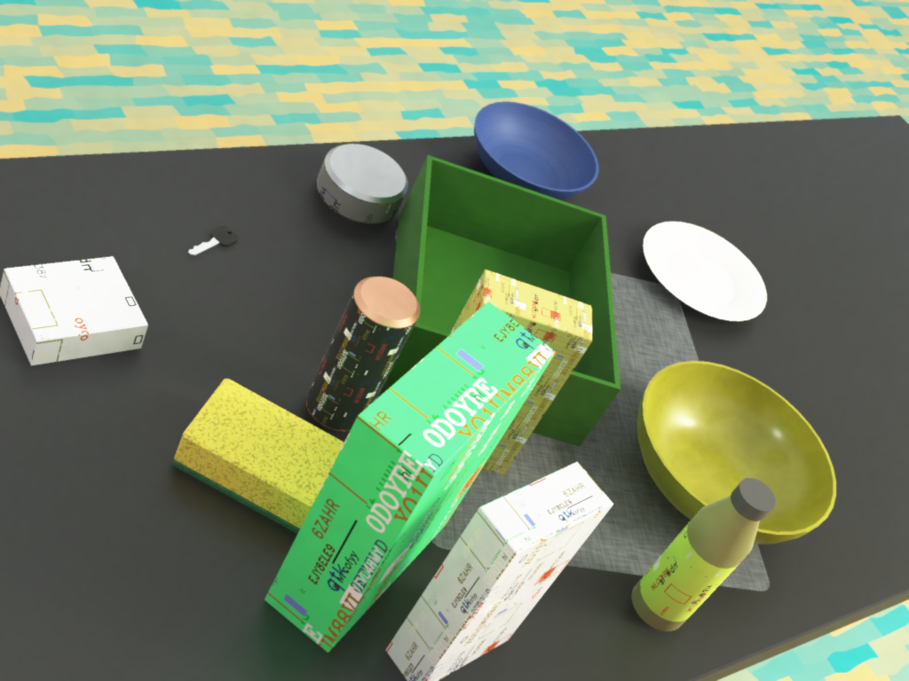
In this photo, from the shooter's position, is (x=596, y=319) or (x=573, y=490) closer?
(x=573, y=490)

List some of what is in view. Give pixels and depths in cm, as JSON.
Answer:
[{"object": "bottle", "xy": [702, 556], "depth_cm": 95.9}, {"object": "box", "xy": [406, 472], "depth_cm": 76.5}]

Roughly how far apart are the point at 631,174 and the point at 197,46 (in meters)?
1.525

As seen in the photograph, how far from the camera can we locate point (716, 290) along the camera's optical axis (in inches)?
53.92

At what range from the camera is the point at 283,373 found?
3.465 feet

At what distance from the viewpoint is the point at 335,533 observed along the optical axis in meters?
0.826

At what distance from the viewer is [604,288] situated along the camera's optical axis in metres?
1.174

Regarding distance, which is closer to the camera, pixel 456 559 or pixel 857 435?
pixel 456 559

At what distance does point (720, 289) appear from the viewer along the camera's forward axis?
1.373 meters

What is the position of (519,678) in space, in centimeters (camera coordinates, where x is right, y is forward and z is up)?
(4.8, 93.8, -25.0)

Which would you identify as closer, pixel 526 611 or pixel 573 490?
pixel 573 490

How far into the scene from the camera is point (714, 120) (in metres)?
3.371

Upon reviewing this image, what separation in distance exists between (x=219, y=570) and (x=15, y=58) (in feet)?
6.077

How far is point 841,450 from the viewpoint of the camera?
1269 mm

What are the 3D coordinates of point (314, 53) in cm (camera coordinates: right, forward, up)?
(-31.6, 287.4, 64.9)

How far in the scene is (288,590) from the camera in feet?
2.888

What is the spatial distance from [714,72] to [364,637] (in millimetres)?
2930

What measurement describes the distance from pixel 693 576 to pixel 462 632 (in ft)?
0.714
